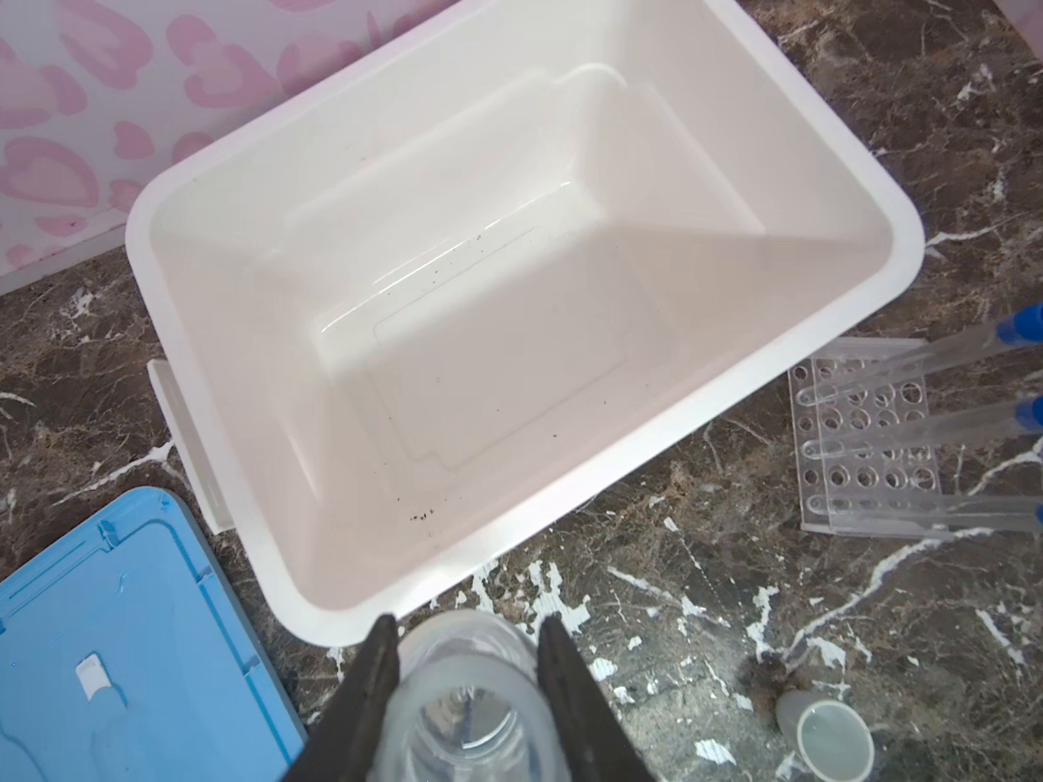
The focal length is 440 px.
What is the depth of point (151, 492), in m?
0.361
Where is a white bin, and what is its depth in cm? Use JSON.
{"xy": [703, 170], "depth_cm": 27.1}
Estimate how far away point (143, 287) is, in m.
0.214
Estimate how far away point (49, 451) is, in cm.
38.7
